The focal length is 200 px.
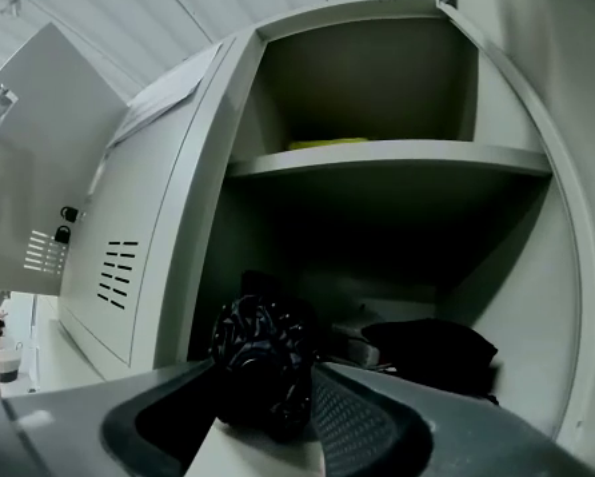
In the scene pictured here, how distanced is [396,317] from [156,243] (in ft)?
1.42

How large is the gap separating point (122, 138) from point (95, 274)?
0.21 m

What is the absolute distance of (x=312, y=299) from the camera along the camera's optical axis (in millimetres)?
436

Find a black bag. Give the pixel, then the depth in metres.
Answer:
(431, 350), 0.175 metres

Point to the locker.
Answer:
[531,275]

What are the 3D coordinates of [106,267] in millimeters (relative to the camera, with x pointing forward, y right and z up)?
(142, -184, -23)

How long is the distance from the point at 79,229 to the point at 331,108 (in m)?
0.45

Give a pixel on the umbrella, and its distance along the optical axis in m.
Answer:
(263, 361), 0.091 m

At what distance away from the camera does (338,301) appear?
1.380 ft

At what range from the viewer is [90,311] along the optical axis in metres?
0.13

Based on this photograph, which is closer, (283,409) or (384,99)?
(283,409)

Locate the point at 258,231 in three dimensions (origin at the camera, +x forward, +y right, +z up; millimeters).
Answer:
(251, -49, 9)

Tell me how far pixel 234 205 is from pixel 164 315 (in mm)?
136

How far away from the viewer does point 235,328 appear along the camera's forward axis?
0.330ft

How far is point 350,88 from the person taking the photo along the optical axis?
0.936 feet

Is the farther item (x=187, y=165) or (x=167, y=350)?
(x=187, y=165)

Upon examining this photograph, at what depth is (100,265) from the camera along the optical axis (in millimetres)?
147

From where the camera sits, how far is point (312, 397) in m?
0.09

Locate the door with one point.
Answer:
(12, 170)

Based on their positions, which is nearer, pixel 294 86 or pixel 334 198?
pixel 334 198

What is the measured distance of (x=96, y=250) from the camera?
159mm

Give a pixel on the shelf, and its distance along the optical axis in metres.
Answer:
[383,159], 0.157 metres
